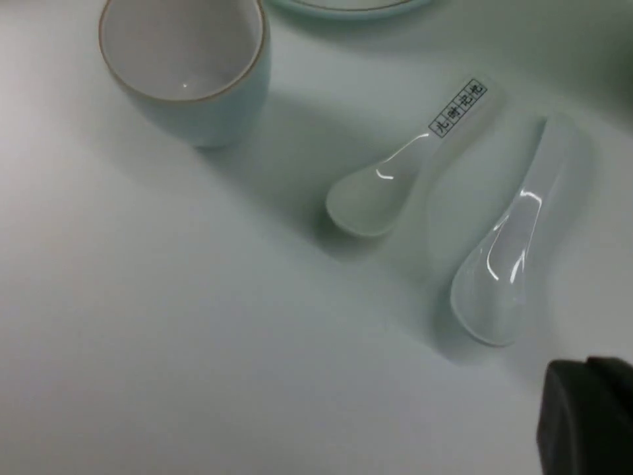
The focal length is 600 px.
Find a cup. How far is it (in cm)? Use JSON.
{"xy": [186, 48], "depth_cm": 32.8}
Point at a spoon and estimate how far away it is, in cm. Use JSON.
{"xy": [367, 196], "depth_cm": 31.9}
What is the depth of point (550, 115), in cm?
34.6
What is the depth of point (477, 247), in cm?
32.3
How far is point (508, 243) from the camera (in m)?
0.33
